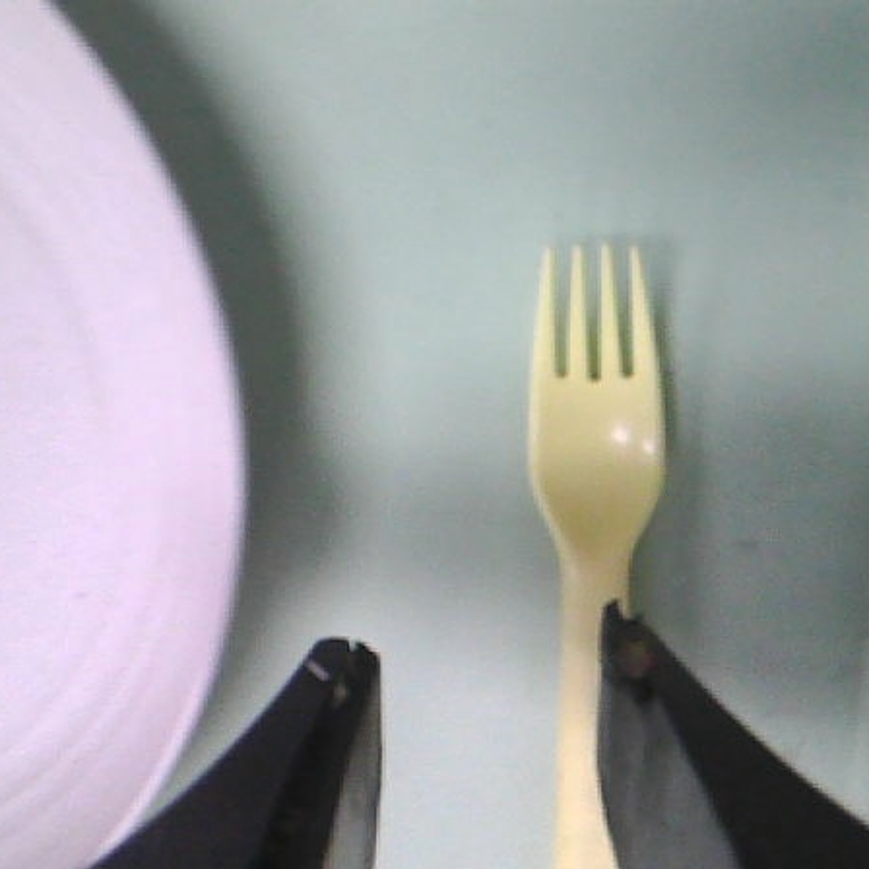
The gripper, to aim squarely at the fork near (594, 418), must move in the image up.
Centering the tool tip on the plate near (47, 483) calls for a sideways translation of 4 inches left.
Depth-wise, along the approach, the plate near (47, 483) lies in front of the fingers by 3 inches.
